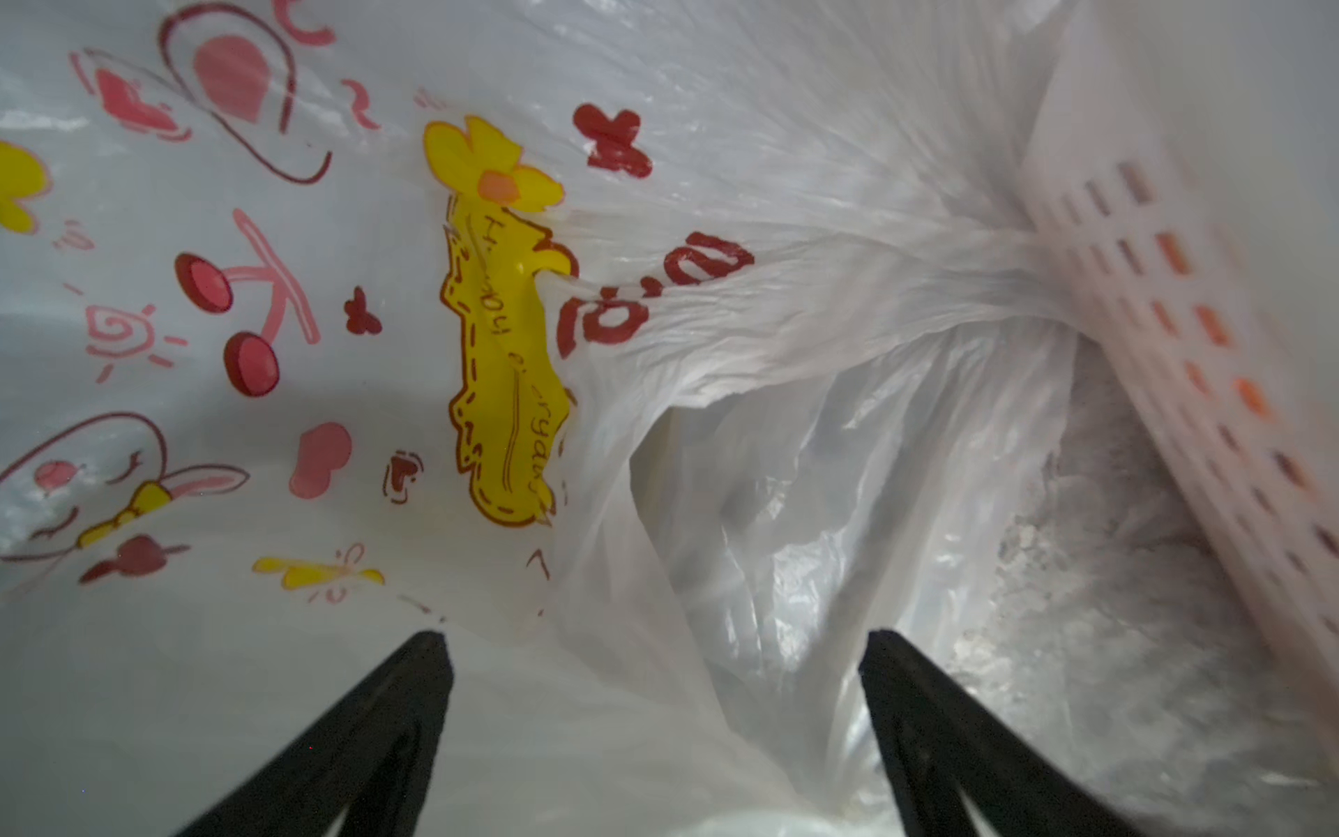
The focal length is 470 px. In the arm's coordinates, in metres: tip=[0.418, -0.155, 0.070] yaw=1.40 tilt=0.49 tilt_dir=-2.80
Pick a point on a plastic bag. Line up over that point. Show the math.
Plastic bag: at (392, 245)
Where the gripper would land: (705, 555)
Offset right in the image ≈ -0.114 m
Offset up in the image ≈ 0.099 m
Image right, in the arm's axes = (cos(yaw), sin(yaw)) = (cos(1.40), sin(1.40)) = (0.170, 0.985)
Image up, in the arm's axes = (-sin(yaw), cos(yaw)) = (-0.985, 0.170)
Move = offset right * image right + offset up * image up = -0.114 * (0.170, 0.985) + 0.099 * (-0.985, 0.170) = (-0.117, -0.095) m
New position = tip + move = (0.418, -0.155) + (-0.117, -0.095) = (0.301, -0.250) m
Length of the move = sqrt((-0.117)^2 + (-0.095)^2) = 0.151 m
Lined up before the move (within 0.02 m)? 0.151 >= 0.02, so no
